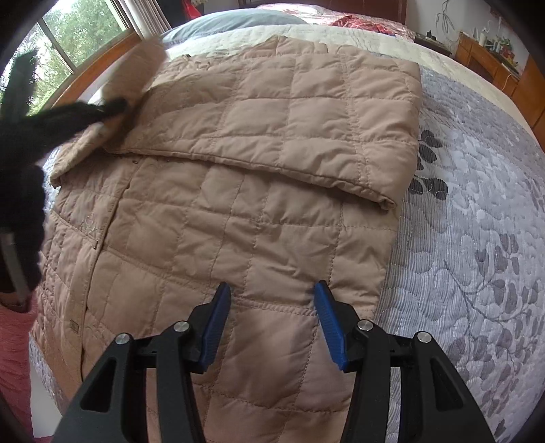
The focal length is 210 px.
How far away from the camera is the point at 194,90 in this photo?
0.568 feet

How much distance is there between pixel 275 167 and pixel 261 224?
0.123 feet

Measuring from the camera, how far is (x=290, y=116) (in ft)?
0.454

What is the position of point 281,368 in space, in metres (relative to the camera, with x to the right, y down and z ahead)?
(0.005, 0.075, 0.097)

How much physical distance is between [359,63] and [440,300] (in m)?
0.214

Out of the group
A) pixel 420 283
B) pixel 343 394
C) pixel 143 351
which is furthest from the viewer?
pixel 420 283

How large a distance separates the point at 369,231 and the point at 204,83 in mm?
211

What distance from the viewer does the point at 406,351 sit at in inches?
2.41

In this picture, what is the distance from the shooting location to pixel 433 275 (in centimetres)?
11.3

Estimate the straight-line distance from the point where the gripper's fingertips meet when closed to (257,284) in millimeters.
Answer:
17

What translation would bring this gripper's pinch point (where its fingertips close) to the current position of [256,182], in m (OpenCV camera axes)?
(-0.012, -0.071, 0.012)

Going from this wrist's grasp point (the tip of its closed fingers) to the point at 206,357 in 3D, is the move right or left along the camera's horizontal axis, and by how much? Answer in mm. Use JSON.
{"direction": "left", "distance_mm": 26}

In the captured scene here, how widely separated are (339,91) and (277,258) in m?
0.140

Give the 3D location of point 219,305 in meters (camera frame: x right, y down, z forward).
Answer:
(-0.026, 0.035, 0.094)

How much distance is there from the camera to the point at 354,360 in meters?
0.061

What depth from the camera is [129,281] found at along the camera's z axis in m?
0.132

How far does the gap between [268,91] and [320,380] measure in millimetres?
214

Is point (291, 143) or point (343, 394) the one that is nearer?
point (343, 394)

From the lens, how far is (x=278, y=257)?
0.120 meters

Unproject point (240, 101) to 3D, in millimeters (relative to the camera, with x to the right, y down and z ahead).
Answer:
(-28, -114, 154)

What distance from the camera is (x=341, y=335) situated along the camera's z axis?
0.072m

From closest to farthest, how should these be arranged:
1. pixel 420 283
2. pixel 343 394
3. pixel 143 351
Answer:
pixel 143 351 < pixel 343 394 < pixel 420 283

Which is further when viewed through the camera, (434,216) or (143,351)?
(434,216)

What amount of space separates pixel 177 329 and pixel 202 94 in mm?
205

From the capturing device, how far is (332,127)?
0.127 metres

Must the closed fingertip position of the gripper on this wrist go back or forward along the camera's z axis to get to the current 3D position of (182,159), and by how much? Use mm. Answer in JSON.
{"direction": "forward", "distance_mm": 34}
